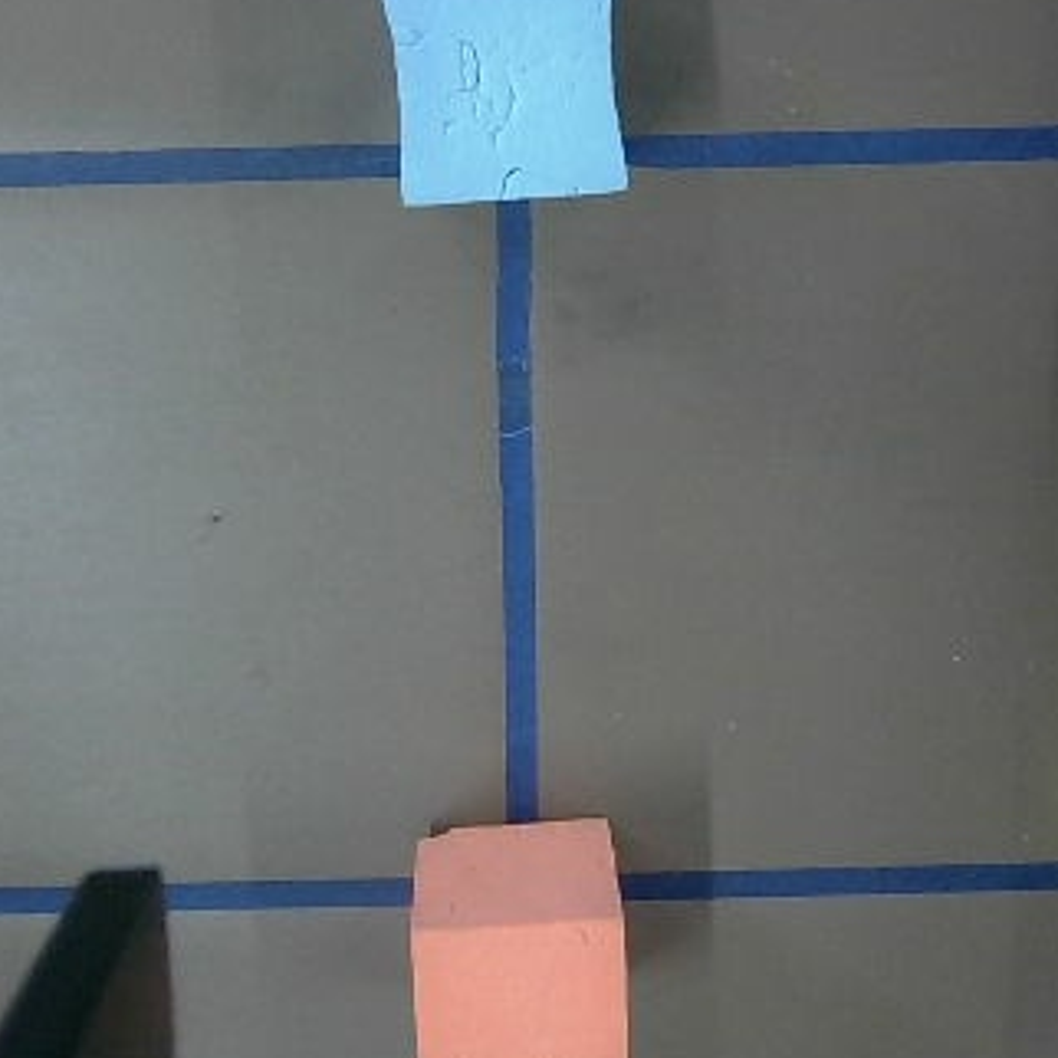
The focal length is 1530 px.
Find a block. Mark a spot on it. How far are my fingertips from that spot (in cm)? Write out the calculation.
Where the fingertips would meet: at (621, 895), depth ≈ 16.0 cm
Block: at (514, 934), depth ≈ 43.6 cm
Ahead = object depth - fingertip depth = 43.6 - 16.0 = 27.6 cm
Right of the fingertips ≈ -1.0 cm
Down from the fingertips ≈ 11.1 cm
Straight-line distance = √(ahead² + right² + down²) = √(27.6² + (-1.0)² + 11.1²) = 29.8 cm
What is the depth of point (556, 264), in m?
0.46
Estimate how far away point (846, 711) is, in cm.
48.6
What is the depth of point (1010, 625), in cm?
48.0
